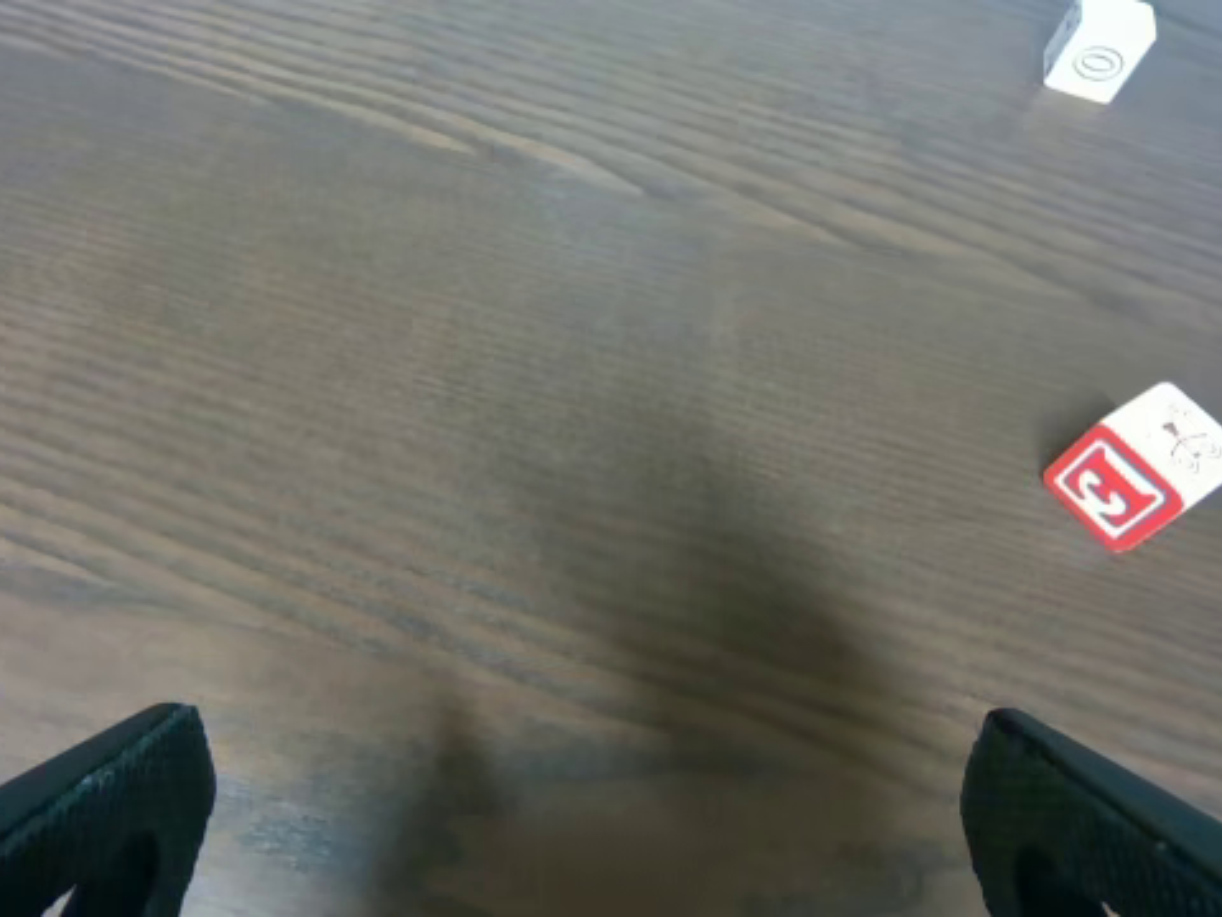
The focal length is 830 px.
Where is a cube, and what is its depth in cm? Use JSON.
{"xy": [1154, 457], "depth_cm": 21.2}
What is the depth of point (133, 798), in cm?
8.0
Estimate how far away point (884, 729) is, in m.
0.197
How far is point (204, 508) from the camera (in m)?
0.207
